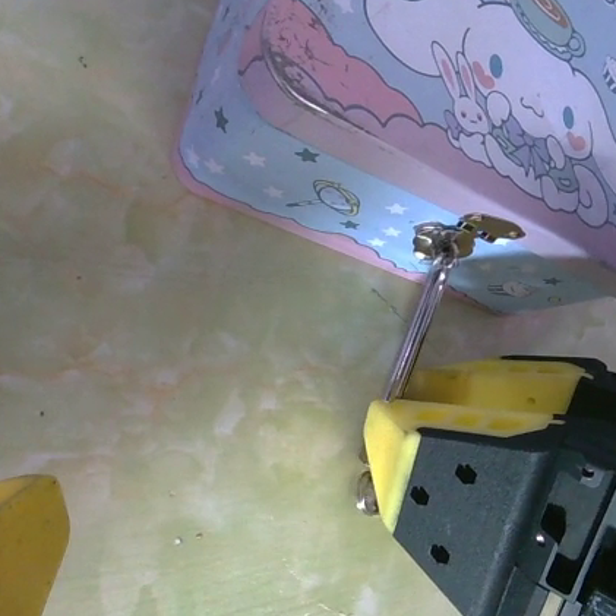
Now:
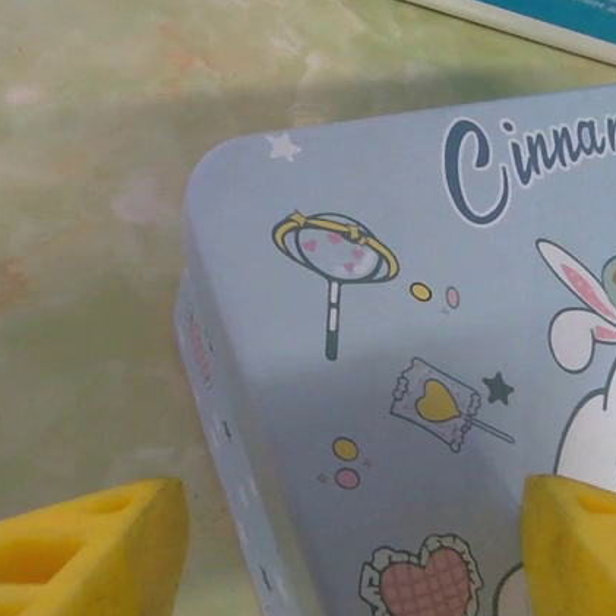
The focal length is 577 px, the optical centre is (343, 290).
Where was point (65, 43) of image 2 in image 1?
out of view
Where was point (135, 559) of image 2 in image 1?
on the gripper
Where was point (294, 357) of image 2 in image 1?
out of view
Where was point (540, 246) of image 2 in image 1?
out of view
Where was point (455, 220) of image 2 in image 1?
out of view
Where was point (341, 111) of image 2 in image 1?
out of view
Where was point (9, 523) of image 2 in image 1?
on the gripper
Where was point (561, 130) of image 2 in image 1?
out of view
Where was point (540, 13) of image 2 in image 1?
out of view
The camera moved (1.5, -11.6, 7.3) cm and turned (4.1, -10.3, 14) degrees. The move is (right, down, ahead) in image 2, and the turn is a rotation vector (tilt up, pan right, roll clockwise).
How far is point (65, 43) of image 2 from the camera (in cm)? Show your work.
Match in image 1: out of view, so can't triangulate
Depth ≈ 17.8 cm
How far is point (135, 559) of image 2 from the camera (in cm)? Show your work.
Match in image 1: it moves with the camera, so can't triangulate
Depth ≈ 7.5 cm
